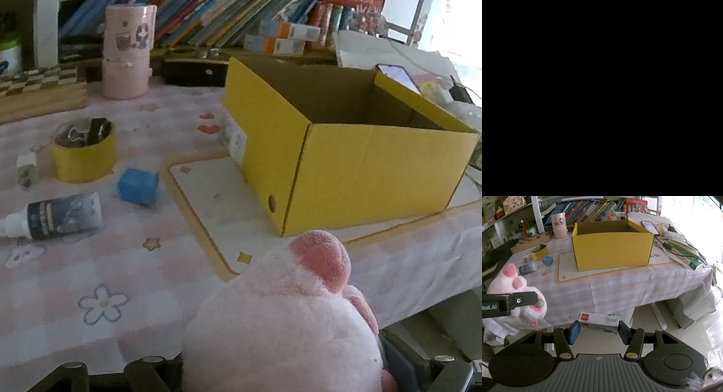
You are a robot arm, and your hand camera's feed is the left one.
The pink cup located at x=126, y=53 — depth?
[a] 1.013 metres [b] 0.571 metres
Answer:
[b]
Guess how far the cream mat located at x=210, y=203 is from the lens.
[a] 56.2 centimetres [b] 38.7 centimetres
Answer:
[b]
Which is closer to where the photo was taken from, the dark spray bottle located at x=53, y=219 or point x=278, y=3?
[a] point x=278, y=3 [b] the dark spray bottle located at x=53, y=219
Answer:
[b]
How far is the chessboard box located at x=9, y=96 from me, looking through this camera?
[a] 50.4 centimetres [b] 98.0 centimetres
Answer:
[a]
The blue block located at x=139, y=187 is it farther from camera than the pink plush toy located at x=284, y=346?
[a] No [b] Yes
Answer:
[b]
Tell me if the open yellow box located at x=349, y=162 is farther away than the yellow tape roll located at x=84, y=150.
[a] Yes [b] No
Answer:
[b]
